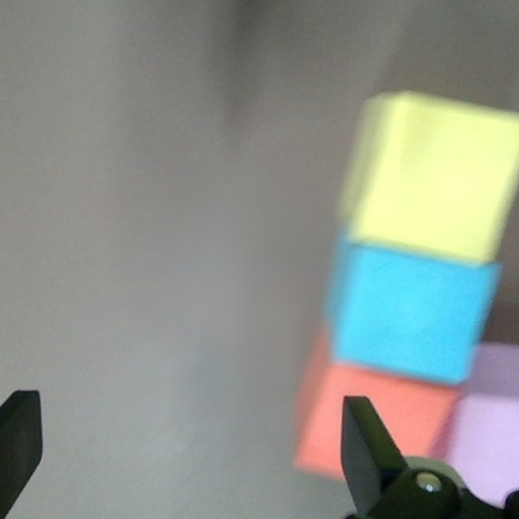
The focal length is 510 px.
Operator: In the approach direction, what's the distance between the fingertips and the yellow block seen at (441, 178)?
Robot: Approximately 55 mm
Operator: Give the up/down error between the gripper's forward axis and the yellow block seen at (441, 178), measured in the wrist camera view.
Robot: Up 78 mm
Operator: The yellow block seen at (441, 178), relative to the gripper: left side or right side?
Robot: Right
